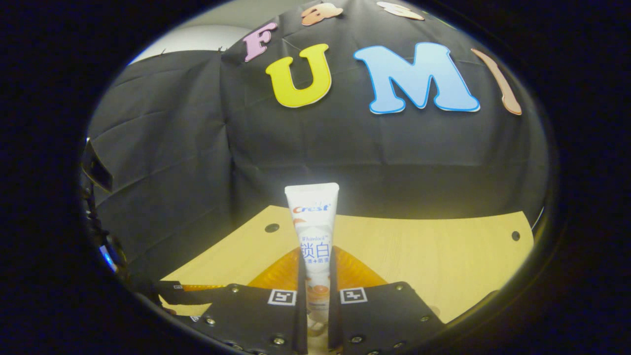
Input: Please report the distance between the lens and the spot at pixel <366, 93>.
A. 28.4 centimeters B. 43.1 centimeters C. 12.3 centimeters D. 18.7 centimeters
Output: B. 43.1 centimeters
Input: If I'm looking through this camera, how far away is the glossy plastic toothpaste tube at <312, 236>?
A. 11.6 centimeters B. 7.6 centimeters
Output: A. 11.6 centimeters
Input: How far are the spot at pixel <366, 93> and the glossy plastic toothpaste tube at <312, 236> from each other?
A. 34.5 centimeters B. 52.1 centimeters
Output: B. 52.1 centimeters
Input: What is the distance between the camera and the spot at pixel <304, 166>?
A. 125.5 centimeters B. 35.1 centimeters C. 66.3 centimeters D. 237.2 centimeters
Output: C. 66.3 centimeters
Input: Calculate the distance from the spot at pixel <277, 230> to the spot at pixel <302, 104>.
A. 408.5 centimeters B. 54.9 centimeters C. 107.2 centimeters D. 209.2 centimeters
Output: B. 54.9 centimeters
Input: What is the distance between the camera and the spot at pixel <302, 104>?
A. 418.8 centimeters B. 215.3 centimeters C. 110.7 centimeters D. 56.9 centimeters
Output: D. 56.9 centimeters
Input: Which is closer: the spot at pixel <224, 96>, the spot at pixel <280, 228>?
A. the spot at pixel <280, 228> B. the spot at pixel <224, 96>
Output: A. the spot at pixel <280, 228>
